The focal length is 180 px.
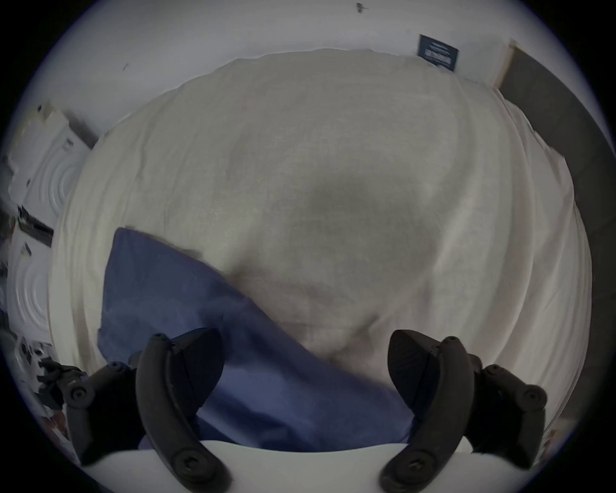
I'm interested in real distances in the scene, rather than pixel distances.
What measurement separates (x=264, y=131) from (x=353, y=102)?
4.50 inches

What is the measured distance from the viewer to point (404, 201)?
125 millimetres

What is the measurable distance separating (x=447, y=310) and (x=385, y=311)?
0.163ft

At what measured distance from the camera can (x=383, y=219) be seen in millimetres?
122

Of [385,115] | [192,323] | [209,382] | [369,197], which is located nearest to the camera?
[209,382]

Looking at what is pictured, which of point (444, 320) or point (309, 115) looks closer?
point (444, 320)

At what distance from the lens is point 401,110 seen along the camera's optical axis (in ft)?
0.540

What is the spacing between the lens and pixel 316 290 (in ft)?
0.365

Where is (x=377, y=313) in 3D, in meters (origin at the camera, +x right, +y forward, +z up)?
(0.044, 0.104, -0.042)

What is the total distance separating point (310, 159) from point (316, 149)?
0.044 ft

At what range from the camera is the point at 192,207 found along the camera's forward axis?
0.138 metres

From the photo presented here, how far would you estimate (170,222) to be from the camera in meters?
0.136

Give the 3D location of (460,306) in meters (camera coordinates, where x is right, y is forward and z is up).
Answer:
(0.111, 0.098, -0.043)

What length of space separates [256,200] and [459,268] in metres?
0.165

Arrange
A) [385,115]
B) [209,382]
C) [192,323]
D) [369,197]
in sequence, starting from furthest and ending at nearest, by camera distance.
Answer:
[385,115]
[369,197]
[192,323]
[209,382]

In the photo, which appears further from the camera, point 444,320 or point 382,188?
point 382,188

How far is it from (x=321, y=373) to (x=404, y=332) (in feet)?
0.178

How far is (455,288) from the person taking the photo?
102 mm

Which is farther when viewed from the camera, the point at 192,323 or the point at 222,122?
the point at 222,122

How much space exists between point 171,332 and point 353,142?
0.216 m

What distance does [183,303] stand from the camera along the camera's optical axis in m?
0.101

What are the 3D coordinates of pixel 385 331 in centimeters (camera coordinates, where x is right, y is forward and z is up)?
(4.9, 10.0, -5.3)

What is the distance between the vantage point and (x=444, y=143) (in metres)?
0.144
